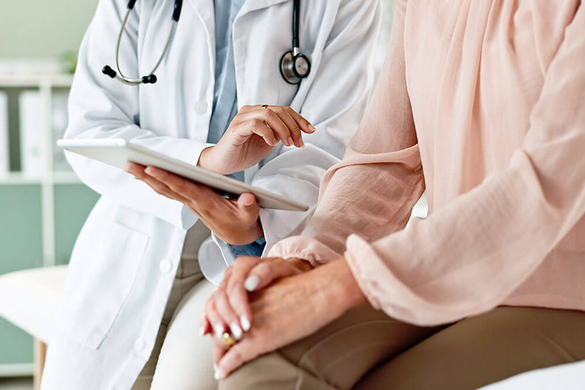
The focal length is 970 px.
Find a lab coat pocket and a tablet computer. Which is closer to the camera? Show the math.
Lab coat pocket: at (104, 282), depth ≈ 113.9 cm
Tablet computer: at (179, 168), depth ≈ 85.0 cm
Compare the depths: 85.0 < 113.9
Answer: tablet computer
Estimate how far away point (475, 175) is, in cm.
88.3
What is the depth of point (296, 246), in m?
0.837
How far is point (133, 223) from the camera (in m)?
1.167
